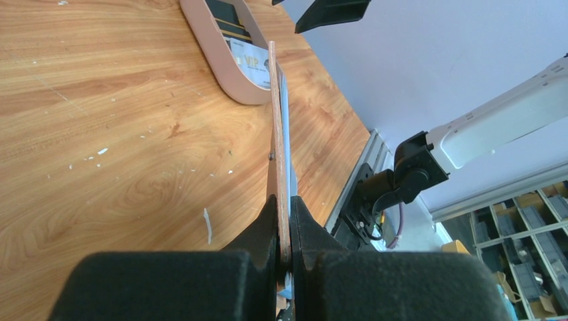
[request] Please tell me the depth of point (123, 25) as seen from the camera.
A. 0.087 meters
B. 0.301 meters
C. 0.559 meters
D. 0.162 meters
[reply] B. 0.301 meters
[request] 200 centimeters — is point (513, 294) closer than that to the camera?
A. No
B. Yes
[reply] A. No
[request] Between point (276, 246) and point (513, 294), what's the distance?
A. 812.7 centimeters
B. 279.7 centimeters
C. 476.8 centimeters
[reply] C. 476.8 centimeters
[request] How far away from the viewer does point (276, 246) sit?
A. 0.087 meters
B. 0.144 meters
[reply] A. 0.087 meters
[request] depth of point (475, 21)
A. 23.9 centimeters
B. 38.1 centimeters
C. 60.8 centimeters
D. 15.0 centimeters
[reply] C. 60.8 centimeters
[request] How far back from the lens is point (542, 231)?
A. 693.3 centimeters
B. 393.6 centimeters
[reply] B. 393.6 centimeters
